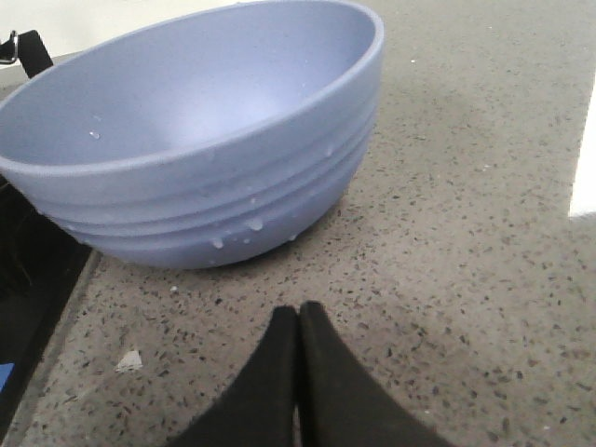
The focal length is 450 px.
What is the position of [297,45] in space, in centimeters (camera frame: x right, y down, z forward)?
(-0.2, -8.4, 22.7)

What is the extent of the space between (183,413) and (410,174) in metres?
0.141

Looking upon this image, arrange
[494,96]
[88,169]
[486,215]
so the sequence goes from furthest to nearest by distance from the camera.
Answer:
[494,96] → [486,215] → [88,169]

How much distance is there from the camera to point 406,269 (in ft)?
0.558

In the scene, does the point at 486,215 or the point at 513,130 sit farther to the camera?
the point at 513,130

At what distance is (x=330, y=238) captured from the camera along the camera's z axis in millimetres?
192

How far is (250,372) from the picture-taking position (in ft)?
0.269

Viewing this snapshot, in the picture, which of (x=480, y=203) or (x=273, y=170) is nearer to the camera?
(x=273, y=170)

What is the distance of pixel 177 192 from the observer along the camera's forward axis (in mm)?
123

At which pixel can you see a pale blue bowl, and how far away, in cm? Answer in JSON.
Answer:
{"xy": [196, 130], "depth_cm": 24.4}

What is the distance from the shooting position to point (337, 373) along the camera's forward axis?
0.081 meters

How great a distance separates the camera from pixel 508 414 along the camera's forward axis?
0.123 meters

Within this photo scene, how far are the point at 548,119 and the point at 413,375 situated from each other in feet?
0.534

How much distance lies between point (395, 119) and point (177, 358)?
176mm

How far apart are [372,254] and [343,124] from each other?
6.2 cm

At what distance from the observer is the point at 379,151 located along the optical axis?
238 mm

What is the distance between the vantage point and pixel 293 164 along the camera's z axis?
0.136m

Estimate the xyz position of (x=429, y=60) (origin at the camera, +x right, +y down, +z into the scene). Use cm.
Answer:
(8.9, -10.6, 31.8)
